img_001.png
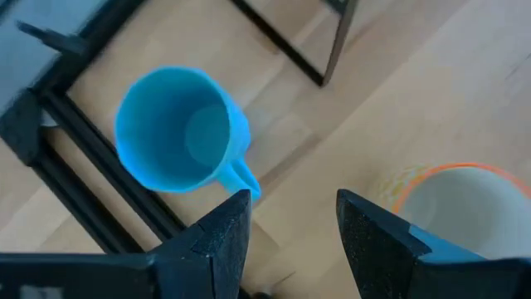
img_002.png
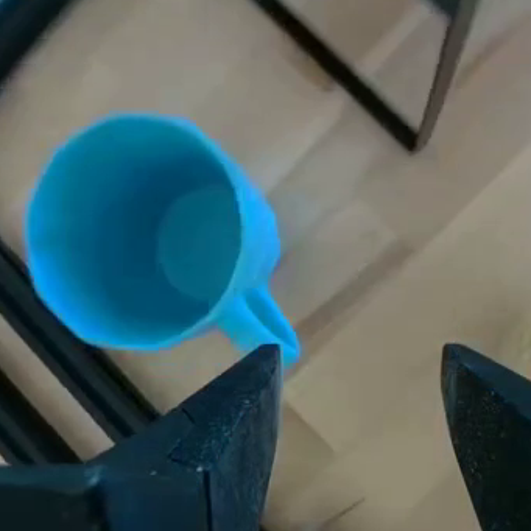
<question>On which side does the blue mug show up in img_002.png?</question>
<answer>left</answer>
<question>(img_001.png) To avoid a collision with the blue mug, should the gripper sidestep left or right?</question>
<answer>right</answer>
